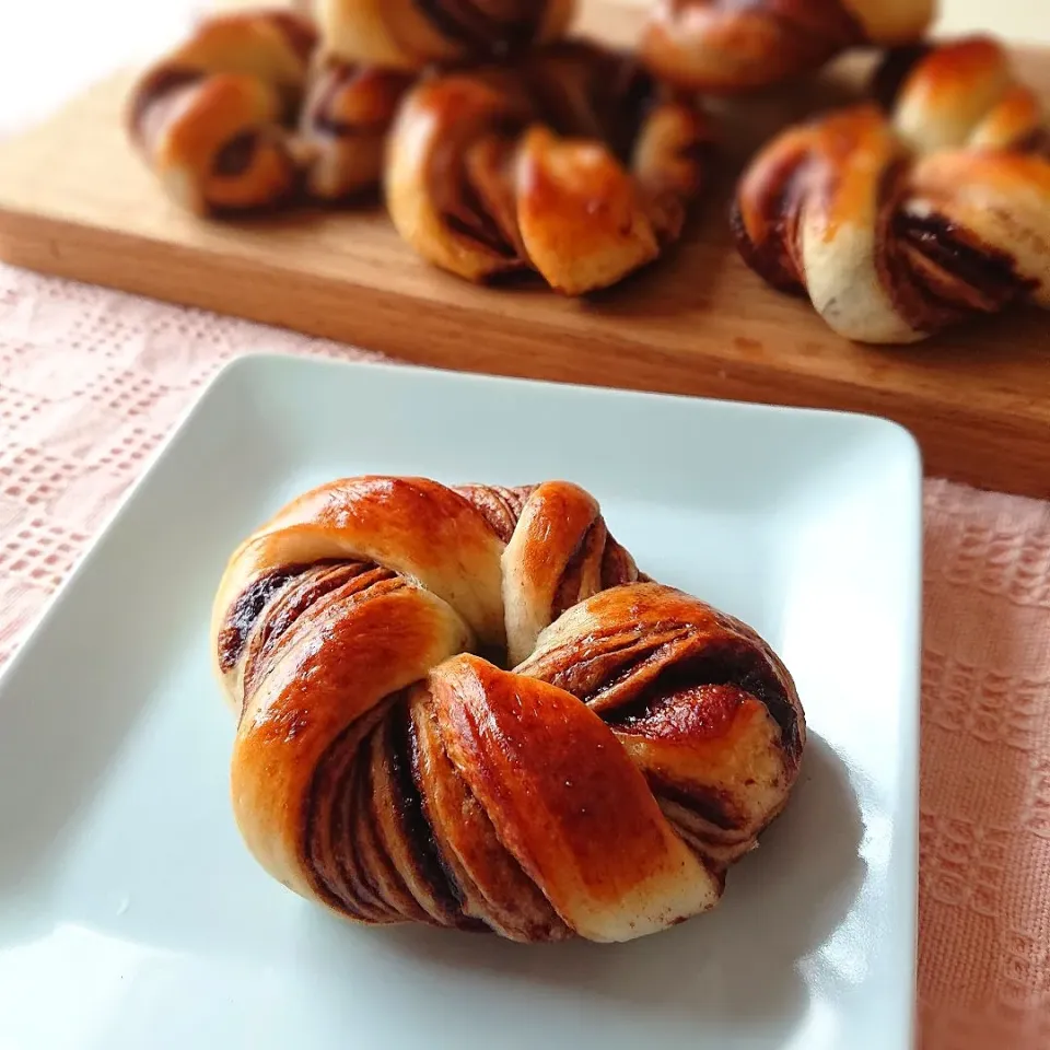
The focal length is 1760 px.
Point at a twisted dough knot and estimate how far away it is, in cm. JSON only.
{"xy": [479, 739], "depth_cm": 28.6}
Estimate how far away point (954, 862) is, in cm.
32.2
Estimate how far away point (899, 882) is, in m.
0.297
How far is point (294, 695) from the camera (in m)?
0.293
